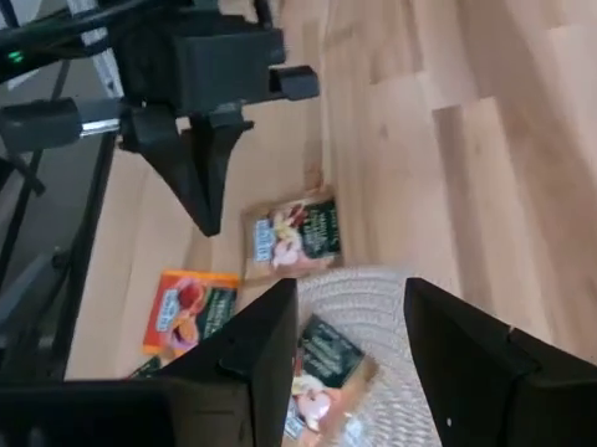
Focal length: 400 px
<question>How much deeper does point (156, 107) sit in the image than point (275, 47)? Tell me briefly.</question>
<answer>3.3 cm.</answer>
<question>How much deeper does point (226, 191) sit in the image than point (496, 207)? Tell me briefly.</question>
<answer>9.4 cm.</answer>
<question>How much deeper does point (525, 140) sit in the image than point (148, 122)? Tell me briefly.</question>
<answer>3.5 cm.</answer>
<question>Along the viewing direction, how far away is point (546, 123)? Tell me briefly.</question>
<answer>25.6 cm.</answer>
